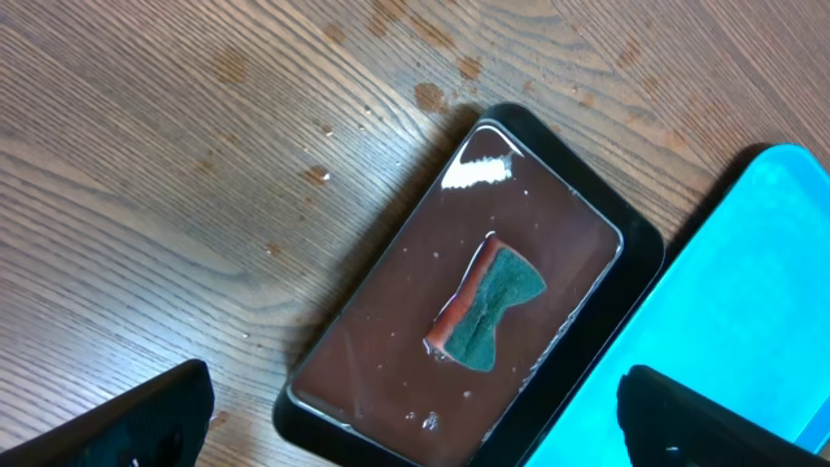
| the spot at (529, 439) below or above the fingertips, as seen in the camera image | below |
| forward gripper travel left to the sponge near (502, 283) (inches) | 7.5 |
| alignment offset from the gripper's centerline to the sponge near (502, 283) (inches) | right: 2.5 / down: 3.7 |
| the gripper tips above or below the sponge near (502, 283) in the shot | below |
